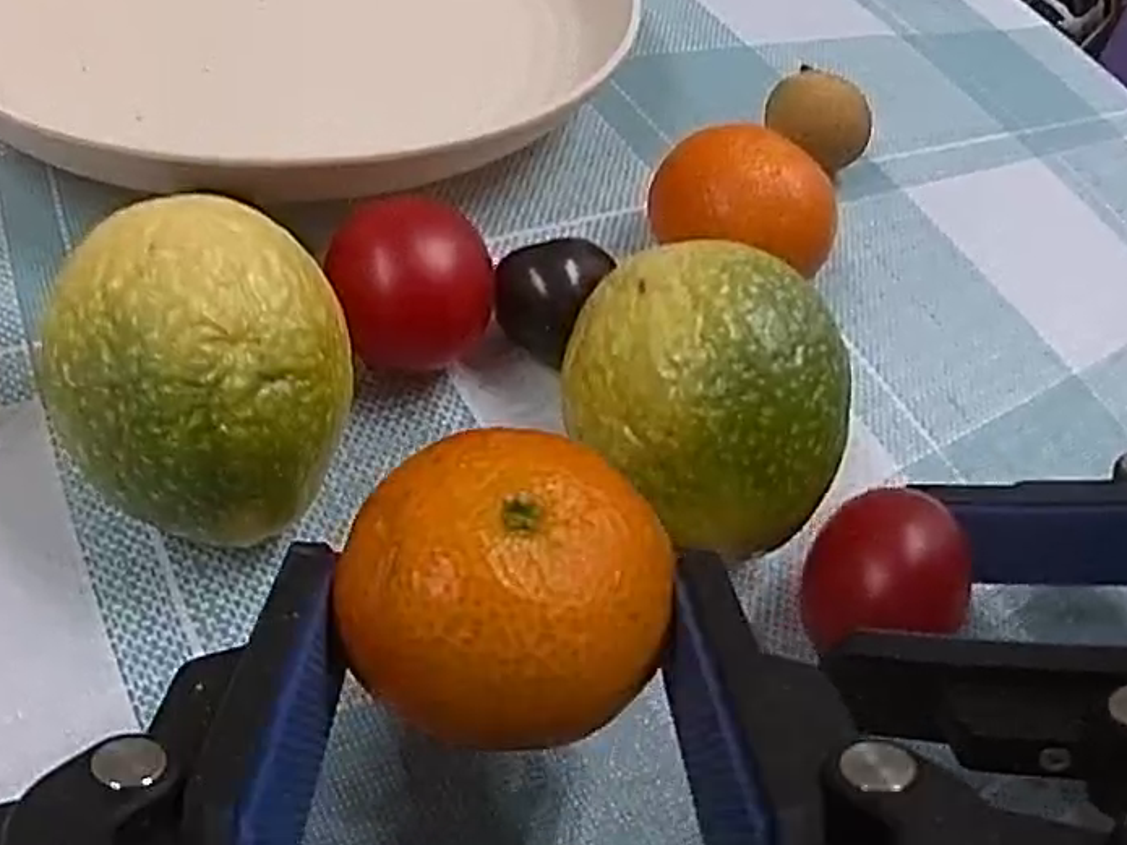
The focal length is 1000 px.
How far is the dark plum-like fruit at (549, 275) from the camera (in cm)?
23.5
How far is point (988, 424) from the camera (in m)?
0.261
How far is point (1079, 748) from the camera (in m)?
0.108
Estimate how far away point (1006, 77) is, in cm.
43.0
